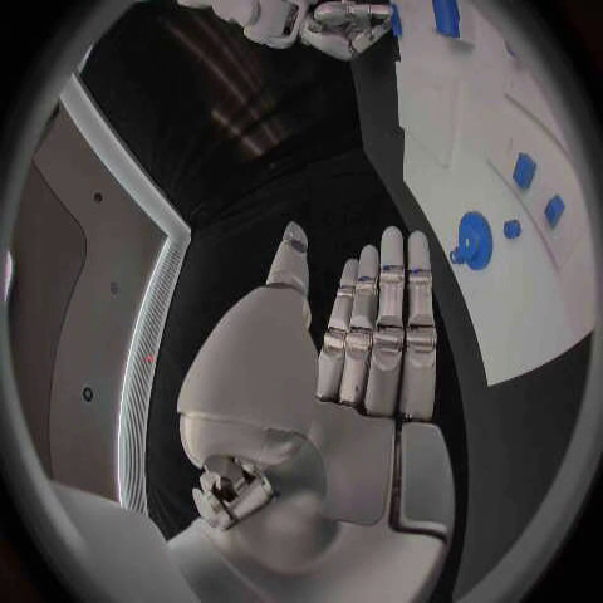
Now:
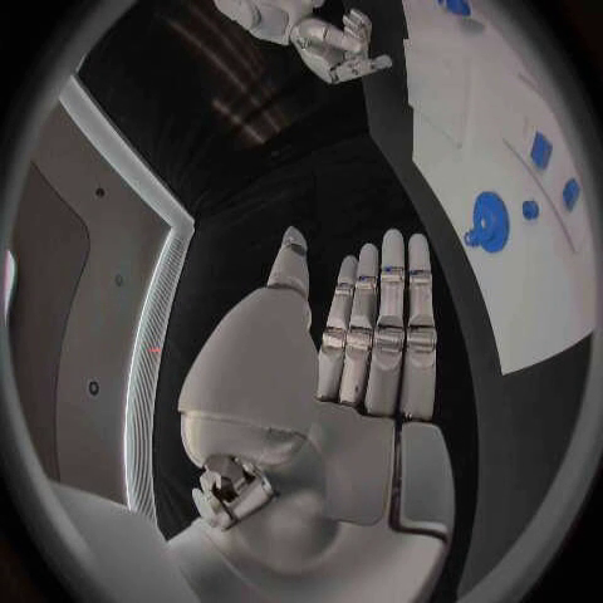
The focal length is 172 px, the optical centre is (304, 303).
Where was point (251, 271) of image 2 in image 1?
[248, 281]
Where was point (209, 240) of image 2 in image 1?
[205, 250]
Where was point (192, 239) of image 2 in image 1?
[189, 248]
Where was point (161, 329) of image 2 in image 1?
[156, 337]
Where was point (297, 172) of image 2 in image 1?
[292, 185]
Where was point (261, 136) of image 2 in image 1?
[259, 148]
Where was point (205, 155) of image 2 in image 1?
[203, 165]
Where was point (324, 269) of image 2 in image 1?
[320, 282]
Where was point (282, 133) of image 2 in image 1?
[279, 146]
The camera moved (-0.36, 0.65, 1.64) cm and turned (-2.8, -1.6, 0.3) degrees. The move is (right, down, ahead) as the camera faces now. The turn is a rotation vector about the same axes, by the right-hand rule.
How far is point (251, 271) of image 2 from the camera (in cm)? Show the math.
Same point in image 1: (248, 281)
Lens distortion: too large to triangulate
Estimated depth ≈ 94.8 cm
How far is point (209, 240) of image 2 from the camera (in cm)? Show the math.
Same point in image 1: (205, 250)
Lens distortion: too large to triangulate
Estimated depth ≈ 129.2 cm
